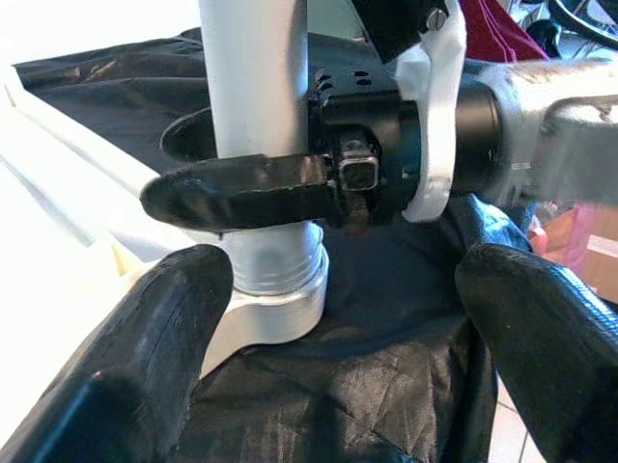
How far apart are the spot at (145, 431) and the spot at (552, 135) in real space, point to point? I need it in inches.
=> around 5.5 in
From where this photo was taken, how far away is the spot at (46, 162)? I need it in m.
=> around 0.288 m
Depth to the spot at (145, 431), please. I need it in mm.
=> around 60 mm
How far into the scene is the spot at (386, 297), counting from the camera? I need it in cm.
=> around 22.8 cm
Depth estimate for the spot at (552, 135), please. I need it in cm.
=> around 12.9 cm
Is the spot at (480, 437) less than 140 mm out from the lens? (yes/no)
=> no
